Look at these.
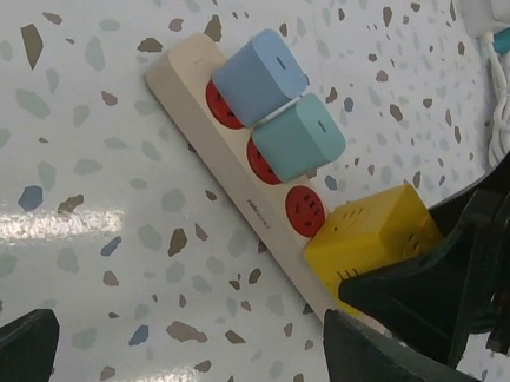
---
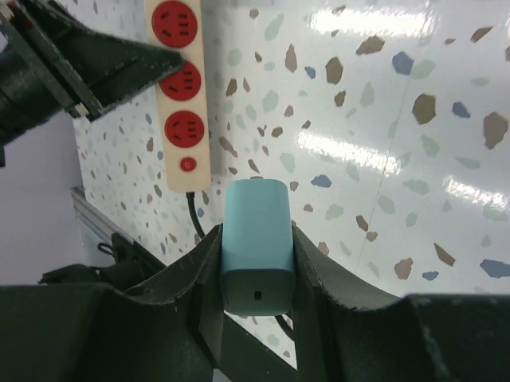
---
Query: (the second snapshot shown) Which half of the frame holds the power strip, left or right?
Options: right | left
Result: left
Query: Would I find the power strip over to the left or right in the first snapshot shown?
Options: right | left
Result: left
